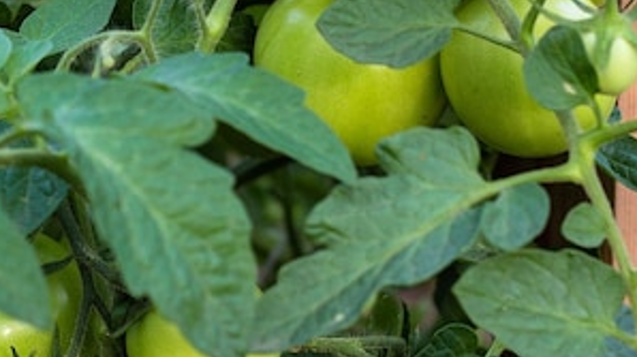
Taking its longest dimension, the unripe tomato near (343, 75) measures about 68 millimetres.
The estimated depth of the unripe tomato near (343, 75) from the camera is 763 millimetres.
